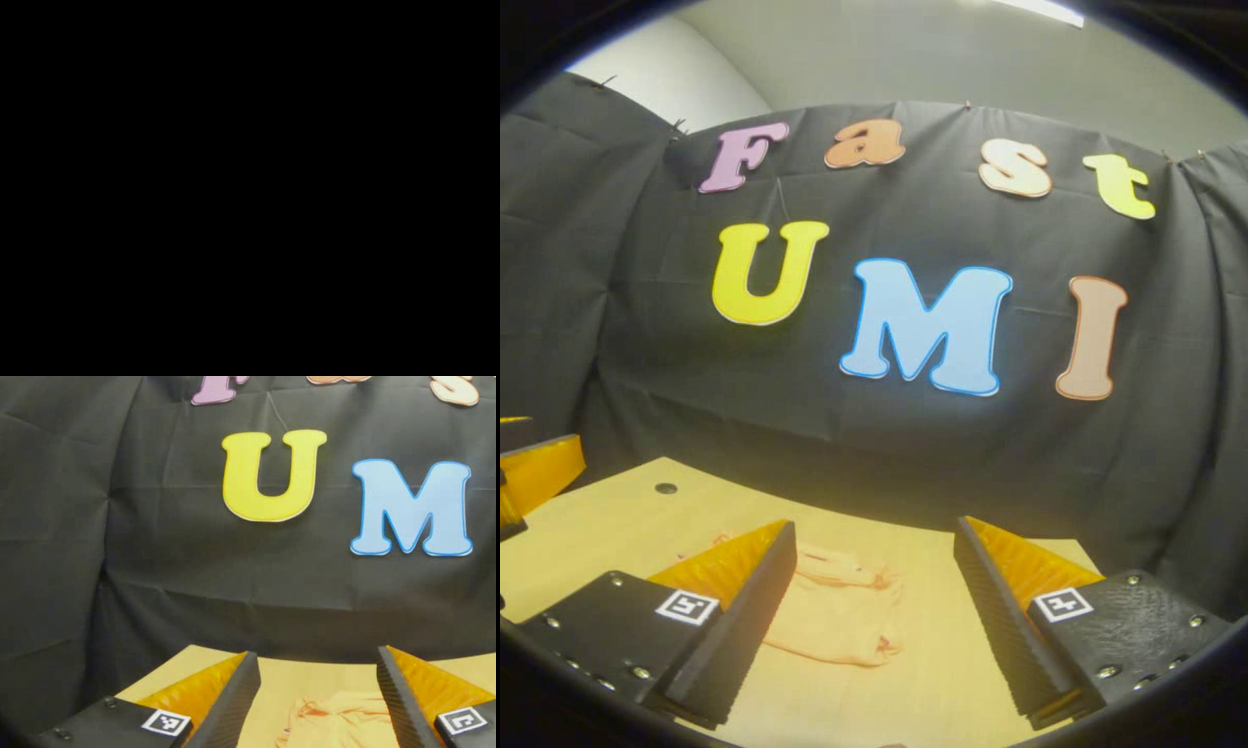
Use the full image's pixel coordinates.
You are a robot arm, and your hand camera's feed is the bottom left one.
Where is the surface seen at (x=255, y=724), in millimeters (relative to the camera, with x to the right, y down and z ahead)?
(-12, 392, 485)

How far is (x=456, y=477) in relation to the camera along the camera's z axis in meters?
0.58

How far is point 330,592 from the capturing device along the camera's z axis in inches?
29.34

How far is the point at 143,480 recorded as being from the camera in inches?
36.98

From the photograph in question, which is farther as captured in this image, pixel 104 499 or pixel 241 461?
pixel 104 499

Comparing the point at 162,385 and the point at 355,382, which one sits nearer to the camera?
the point at 355,382

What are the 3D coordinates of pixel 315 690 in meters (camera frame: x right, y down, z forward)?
(0.148, 0.381, 0.610)

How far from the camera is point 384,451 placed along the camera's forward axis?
0.66 metres

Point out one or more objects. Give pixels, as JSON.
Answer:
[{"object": "folded orange cotton shirt", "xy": [339, 739]}]

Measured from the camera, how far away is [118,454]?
0.99 metres

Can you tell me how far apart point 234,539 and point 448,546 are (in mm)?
644

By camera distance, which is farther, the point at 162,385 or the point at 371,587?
the point at 162,385

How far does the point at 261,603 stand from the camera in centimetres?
81.4

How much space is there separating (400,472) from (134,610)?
1.07 m

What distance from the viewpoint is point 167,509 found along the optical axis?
904 mm

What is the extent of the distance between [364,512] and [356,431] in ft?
0.98

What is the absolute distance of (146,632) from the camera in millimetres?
971

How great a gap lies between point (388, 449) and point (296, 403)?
36.0cm
